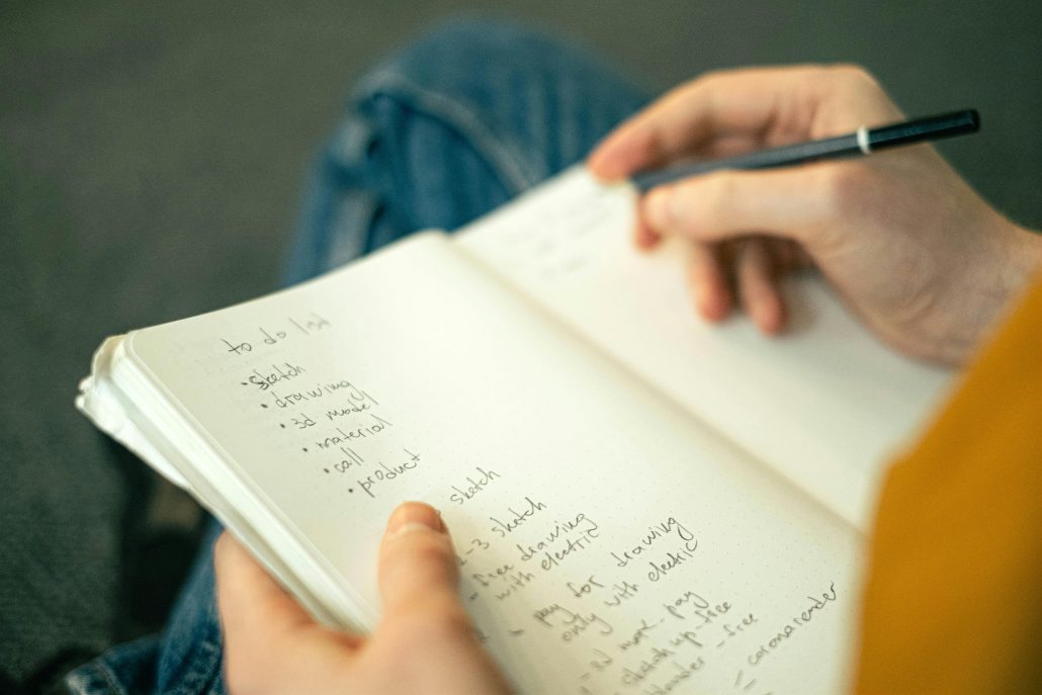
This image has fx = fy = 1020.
> In terms of distance to the camera, which is greater: the black pen near <827, 146> or the surface at <10, 414>?
the surface at <10, 414>
> In terms of distance to the camera, which is greater: the surface at <118, 571> or the surface at <532, 489>?
the surface at <118, 571>
> Guess how far the surface at <1021, 267> is from the lens. Report lengths in centimeters.
37.0 centimeters
> Tell me how far it is between the surface at <1021, 267> and the black pen near <827, 146>. Report lengths in centimeters.
8.3 centimeters
